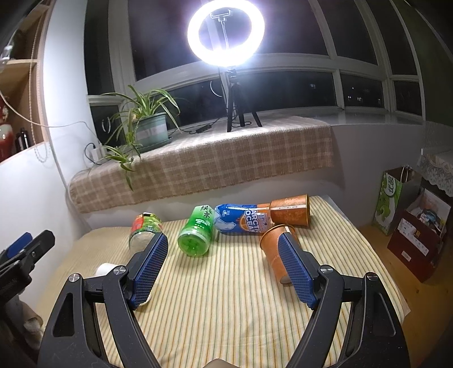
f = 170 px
> The orange paper cup at (269, 239) needs to end up where the cloth at (222, 304) is; how far left/right, up/down and forward/back should it go by the camera's axes? Measure in cm.
7.4 left, then 9.7 down, then 3.8 back
> For a robot that picked up the orange paper cup, which way would it carry it to reach the green bottle, left or right in the frame?
left
> Looking at this image, is the green bottle too wide for a gripper whose fingers open to 4cm? (yes/no)
Yes
> Picture-wise, does getting the green bottle to the cloth at (222, 304) require moving it down or up?
down
